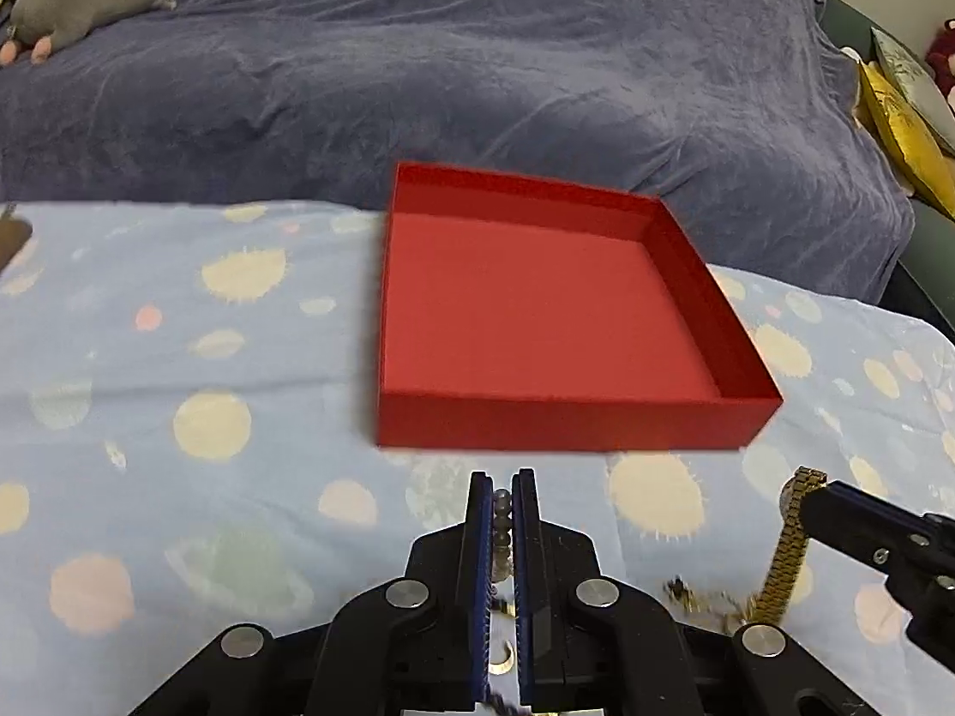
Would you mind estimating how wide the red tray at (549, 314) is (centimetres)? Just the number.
25.1
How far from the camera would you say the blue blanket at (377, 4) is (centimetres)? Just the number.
90.8
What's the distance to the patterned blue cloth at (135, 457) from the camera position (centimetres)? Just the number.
22.4
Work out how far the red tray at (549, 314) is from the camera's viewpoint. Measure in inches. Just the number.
15.1
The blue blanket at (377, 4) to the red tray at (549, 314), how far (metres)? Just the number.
0.930
